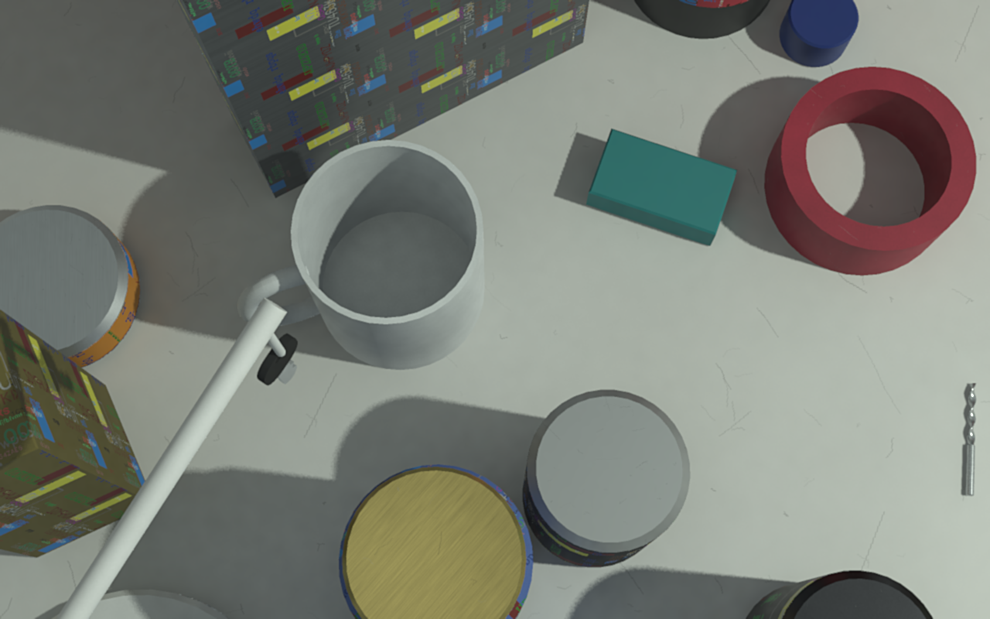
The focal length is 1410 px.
**Question:** how far the block at (661, 187) from the cylinder at (817, 30)
A rough figure will do.
**Answer:** It's about 13 centimetres.

**Question:** Taking 180 centimetres as the threshold, is the block at (661, 187) beyond it from the camera? Write 1 for yes and 0 for no.
**Answer:** 0

**Question:** Guess how far the cylinder at (817, 30) is from the lens. A rough figure will do.
**Answer:** 78 centimetres from the camera.

**Question:** What distance separates the key at (279, 364) from the camera? A rough figure will do.
**Answer:** I'd say 53 centimetres.

